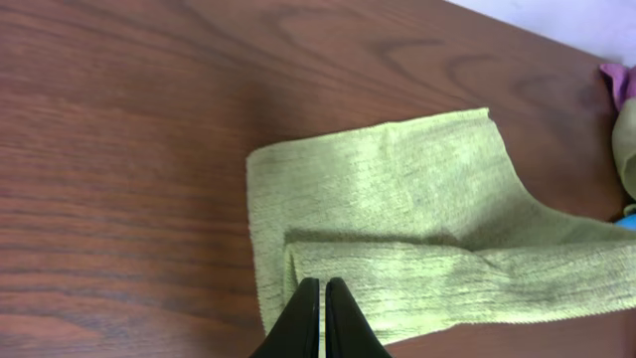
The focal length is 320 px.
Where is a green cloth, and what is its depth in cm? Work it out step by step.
Location: (394, 208)
Edges: (426, 117), (455, 323)
Size in the image = √((455 − 426)² + (323 − 117)²) = 208 px
Physical size ≈ 18.9 cm
Distance = focal length × physical size ÷ size in the image = 320 × 18.9 ÷ 208 = 29.1 cm
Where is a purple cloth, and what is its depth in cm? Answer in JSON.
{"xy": [621, 74], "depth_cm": 47.9}
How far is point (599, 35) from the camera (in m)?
0.477
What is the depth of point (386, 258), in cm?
23.3
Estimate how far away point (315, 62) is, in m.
0.293
